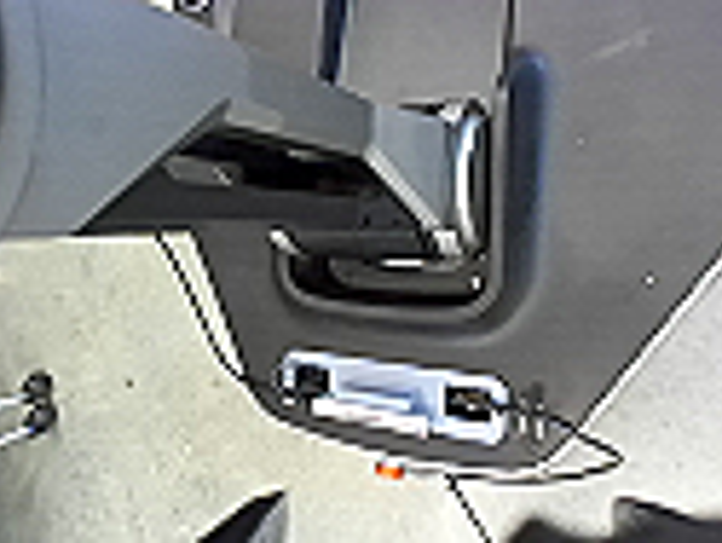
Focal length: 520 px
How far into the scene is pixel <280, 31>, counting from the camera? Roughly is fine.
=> 55 centimetres
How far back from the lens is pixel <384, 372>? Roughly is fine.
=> 47 centimetres
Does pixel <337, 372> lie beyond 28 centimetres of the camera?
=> yes
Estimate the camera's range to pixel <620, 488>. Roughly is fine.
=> 68 centimetres
